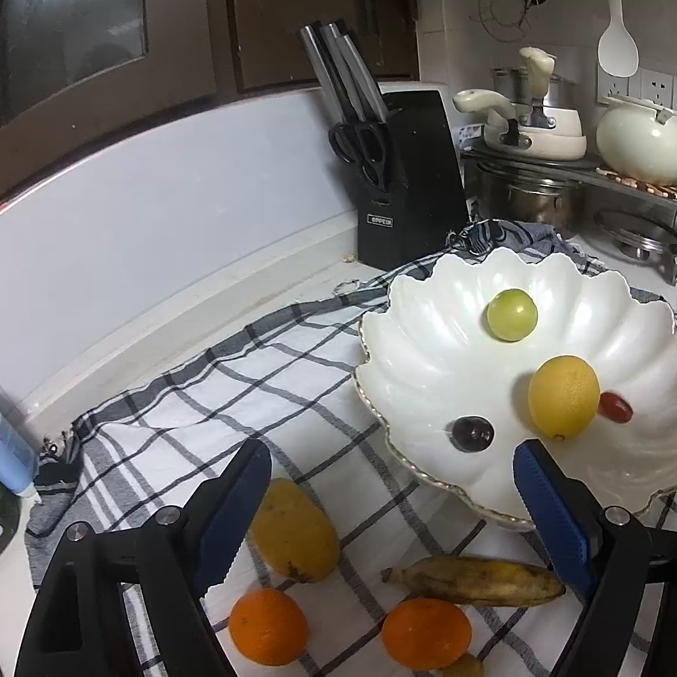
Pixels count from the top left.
Let me know the depth of the green round fruit. Round it. Write numbers in words.

Thirty-one centimetres

What's the grasp width for the dark grape @ (472,434)? Round it. Write numbers in words.

Three centimetres

Is the black knife block or is the red grape @ (616,408) the farther one from the camera?

The black knife block

Give the 3D distance separating the lemon @ (563,396) and the white scalloped bowl @ (431,360). Round it. Write numbers in words.

Thirteen centimetres

